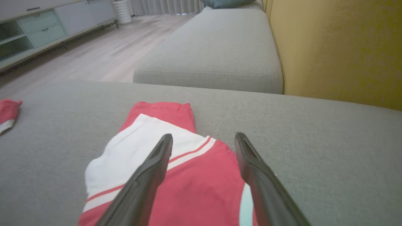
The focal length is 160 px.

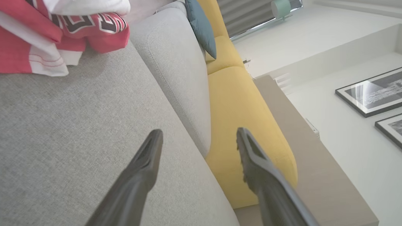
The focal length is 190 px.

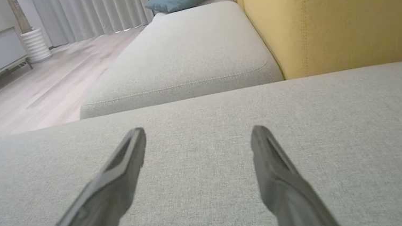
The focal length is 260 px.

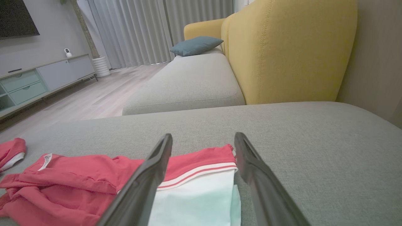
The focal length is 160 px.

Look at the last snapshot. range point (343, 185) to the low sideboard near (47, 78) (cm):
294
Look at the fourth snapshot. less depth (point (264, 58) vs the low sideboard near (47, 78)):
point (264, 58)
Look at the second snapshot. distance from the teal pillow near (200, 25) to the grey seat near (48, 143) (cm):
164
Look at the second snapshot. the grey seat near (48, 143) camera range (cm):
15
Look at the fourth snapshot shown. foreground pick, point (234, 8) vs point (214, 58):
point (214, 58)
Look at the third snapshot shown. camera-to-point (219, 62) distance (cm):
68
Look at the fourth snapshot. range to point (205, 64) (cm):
106
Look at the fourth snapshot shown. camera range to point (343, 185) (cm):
21
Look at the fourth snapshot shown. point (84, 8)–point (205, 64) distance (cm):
373
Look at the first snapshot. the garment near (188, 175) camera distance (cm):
15
